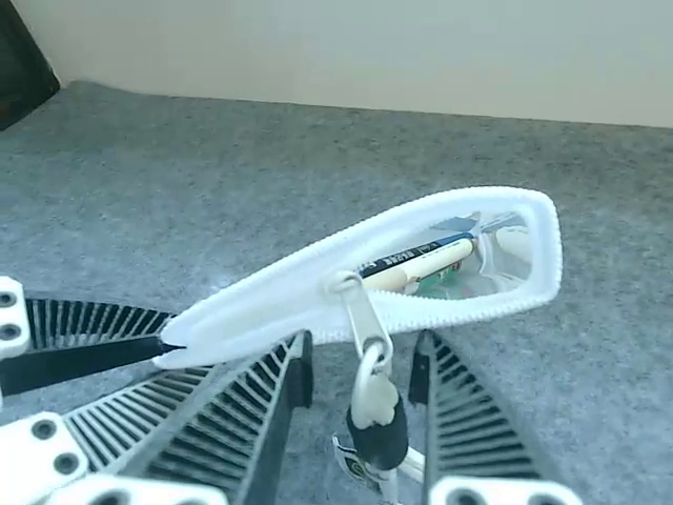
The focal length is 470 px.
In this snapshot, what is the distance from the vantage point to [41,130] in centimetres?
59.0

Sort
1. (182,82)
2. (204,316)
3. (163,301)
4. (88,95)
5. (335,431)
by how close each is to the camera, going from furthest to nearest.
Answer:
(88,95)
(182,82)
(163,301)
(335,431)
(204,316)

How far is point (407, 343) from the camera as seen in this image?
0.290 metres

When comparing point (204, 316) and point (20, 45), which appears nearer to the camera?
point (204, 316)

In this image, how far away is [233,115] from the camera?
1.759 ft

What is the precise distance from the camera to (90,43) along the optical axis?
60.0 centimetres

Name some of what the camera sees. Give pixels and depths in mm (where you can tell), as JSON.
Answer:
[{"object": "pen", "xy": [414, 261]}, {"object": "plain pale wall", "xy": [369, 53], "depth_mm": 459}]

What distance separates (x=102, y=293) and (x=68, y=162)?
0.768 ft

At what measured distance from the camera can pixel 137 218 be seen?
0.426 meters

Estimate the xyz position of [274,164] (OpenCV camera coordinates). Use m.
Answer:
(-0.071, -0.084, 0.453)

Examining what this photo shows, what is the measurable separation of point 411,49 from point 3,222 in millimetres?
423

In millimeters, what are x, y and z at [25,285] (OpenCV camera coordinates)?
(-262, 27, 386)

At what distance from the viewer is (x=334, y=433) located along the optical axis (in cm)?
25.7

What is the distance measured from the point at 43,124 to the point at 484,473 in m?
0.694

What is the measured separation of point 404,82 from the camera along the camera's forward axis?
46.5 centimetres

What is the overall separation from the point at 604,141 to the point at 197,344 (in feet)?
1.249

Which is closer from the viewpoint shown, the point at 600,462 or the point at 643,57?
the point at 600,462

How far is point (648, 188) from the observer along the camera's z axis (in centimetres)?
35.2
